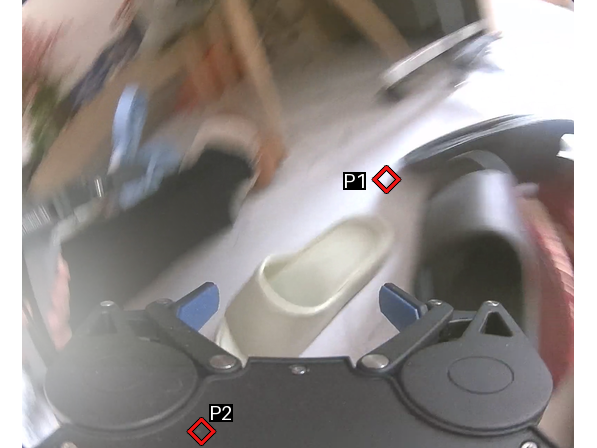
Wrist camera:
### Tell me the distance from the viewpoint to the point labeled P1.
The depth is 411 mm.

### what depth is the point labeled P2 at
The depth is 34 mm.

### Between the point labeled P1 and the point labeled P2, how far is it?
roughly 426 mm

